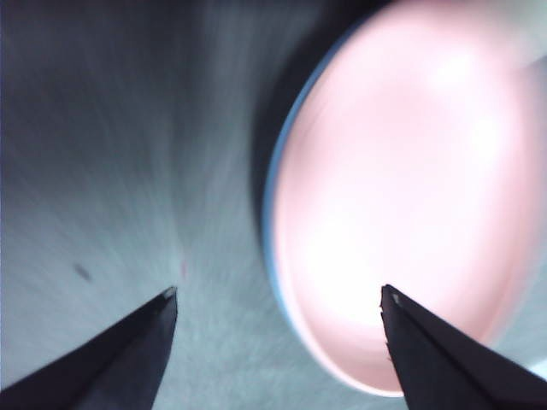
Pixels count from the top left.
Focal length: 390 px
Q1. Measure the sideways offset of the pink plate near (402, 213) from the jaws. Roughly is fine.
A1. I'd say 3in right.

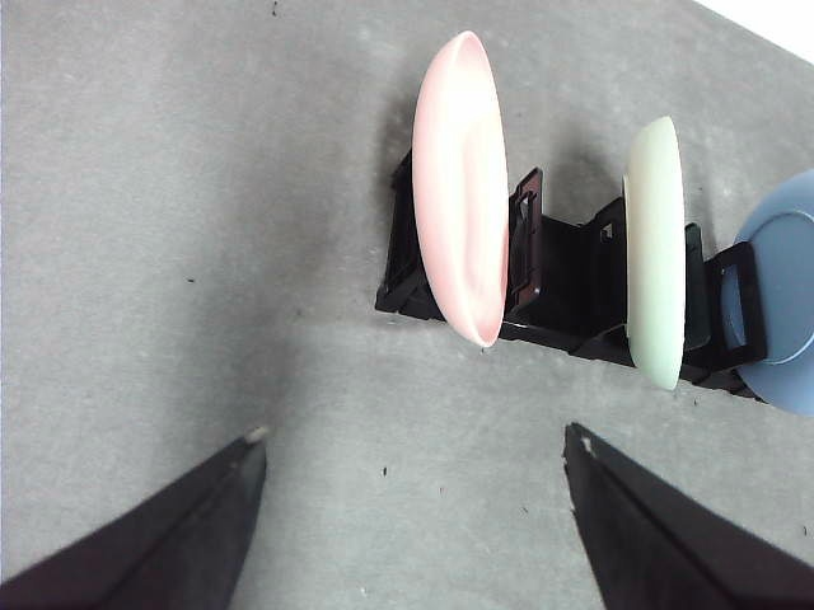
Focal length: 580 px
Q2. Measure the sideways offset of the rack near (574, 294) from the jaws. Roughly is fine.
A2. I'd say 5in right.

